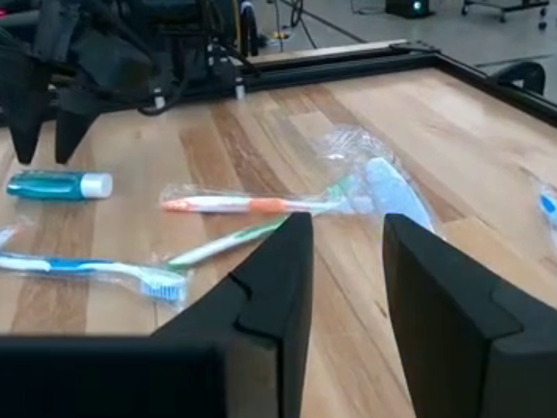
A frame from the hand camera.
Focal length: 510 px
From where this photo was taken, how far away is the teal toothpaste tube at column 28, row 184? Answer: Approximately 0.454m.
